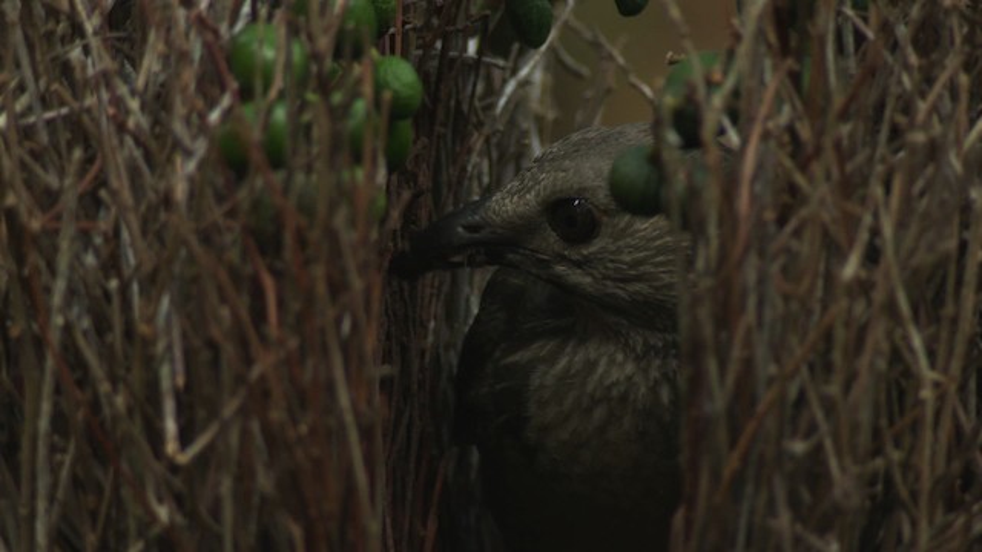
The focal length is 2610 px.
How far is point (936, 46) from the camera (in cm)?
60.0
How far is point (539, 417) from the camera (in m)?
0.686
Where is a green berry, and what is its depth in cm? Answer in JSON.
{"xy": [263, 59], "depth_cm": 55.6}
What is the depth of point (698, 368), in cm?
54.4
